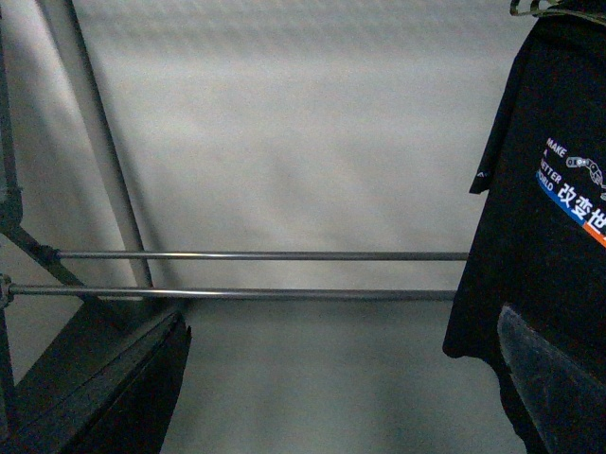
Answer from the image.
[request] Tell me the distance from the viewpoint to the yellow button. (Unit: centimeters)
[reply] The camera can't see the yellow button from here.
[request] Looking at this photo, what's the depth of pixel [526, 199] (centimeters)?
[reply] 72.3 centimeters.
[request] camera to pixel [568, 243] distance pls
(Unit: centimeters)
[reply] 65.2 centimeters, roughly.
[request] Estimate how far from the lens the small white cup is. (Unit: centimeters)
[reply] I don't see any small white cup in this image.
